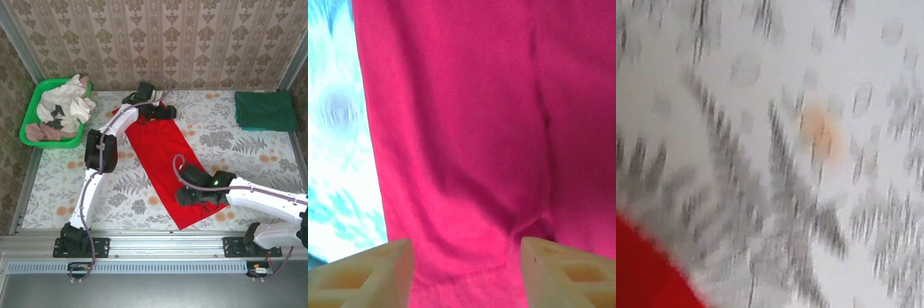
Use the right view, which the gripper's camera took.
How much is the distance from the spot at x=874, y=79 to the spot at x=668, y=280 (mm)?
106

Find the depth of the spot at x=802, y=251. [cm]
15.2

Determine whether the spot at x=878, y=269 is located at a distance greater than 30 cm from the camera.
nope

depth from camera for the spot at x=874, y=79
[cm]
18.5

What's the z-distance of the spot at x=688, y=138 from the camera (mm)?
138

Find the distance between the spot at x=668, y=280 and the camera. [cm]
11.1

